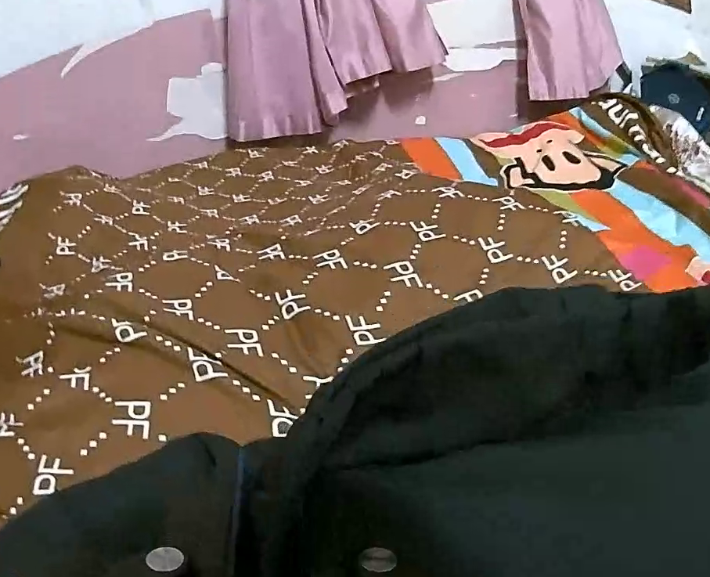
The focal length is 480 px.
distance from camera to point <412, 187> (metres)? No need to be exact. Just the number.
0.55
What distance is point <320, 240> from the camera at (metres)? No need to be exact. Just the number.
0.50
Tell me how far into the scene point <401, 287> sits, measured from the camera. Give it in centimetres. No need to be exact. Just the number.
43
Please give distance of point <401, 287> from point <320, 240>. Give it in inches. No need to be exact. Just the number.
5
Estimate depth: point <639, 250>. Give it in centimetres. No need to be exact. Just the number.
45
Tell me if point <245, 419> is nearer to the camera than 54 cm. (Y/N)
Y
